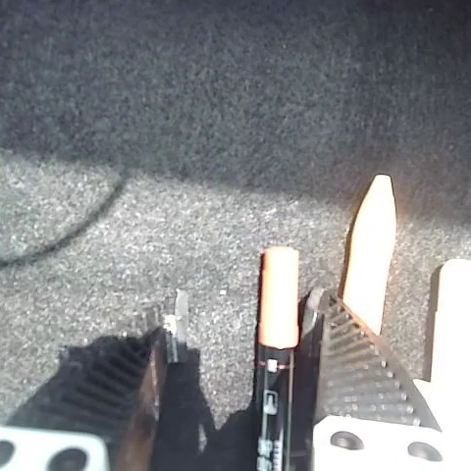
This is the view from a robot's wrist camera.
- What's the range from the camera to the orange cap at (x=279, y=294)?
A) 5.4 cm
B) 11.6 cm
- B)
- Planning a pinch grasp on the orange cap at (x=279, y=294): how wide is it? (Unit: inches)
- 0.4 in
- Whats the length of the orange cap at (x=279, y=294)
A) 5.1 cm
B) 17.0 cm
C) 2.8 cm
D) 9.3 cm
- C)
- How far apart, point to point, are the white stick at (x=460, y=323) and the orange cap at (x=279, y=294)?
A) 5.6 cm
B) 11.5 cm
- A)
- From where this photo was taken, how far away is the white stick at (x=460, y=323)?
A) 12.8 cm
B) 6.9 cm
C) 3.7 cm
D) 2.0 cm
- A)
